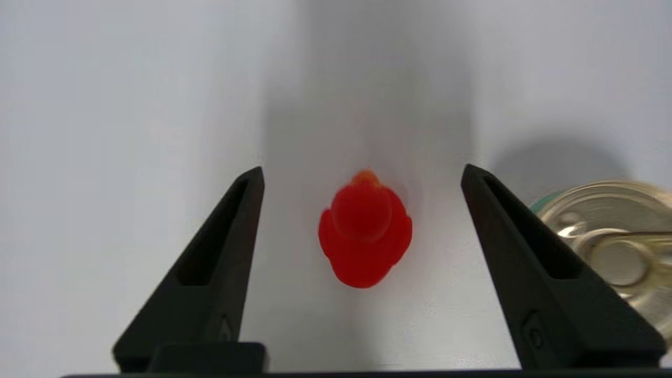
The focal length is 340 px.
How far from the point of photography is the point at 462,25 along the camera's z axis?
178 millimetres

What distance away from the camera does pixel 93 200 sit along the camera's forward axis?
217 mm

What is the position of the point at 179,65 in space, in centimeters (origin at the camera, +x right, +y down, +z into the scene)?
(-10.0, -7.9, 20.8)

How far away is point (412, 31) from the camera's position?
0.182 metres

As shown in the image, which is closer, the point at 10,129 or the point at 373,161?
the point at 373,161

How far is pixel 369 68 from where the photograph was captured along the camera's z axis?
186mm

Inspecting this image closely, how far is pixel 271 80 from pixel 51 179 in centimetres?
16.6

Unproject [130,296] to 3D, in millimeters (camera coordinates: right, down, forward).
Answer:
(-131, 64, 209)

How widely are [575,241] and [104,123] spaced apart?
0.269 metres

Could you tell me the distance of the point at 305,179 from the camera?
0.191m

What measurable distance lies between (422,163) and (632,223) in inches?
3.54

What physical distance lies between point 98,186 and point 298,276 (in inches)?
5.72

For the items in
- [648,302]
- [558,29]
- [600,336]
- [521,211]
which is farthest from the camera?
[558,29]

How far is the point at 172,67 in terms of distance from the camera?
209 millimetres

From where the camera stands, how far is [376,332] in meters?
0.180

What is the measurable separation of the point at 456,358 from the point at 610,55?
169 mm

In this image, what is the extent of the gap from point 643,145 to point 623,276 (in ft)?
0.236

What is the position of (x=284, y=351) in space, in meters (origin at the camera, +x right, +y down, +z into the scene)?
(-0.032, 0.089, 0.190)

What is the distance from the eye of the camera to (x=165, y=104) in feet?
0.688

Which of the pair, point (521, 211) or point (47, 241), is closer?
point (521, 211)

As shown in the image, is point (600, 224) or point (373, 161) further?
point (373, 161)

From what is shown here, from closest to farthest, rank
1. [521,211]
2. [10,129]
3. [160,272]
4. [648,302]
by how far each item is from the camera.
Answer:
[521,211] → [648,302] → [160,272] → [10,129]

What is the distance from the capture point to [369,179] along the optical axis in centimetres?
17.9
